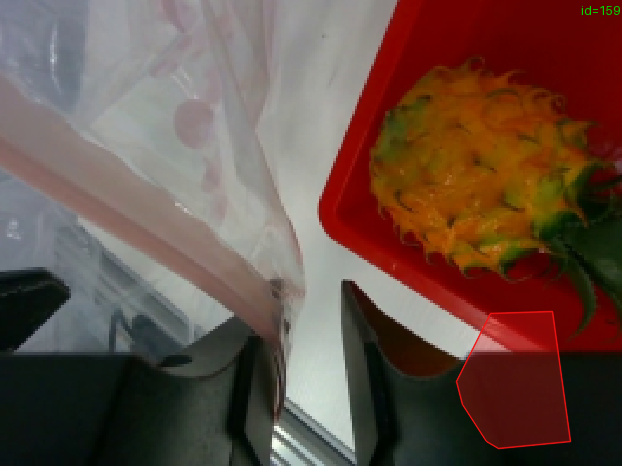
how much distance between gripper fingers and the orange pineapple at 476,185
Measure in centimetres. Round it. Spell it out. Nine centimetres.
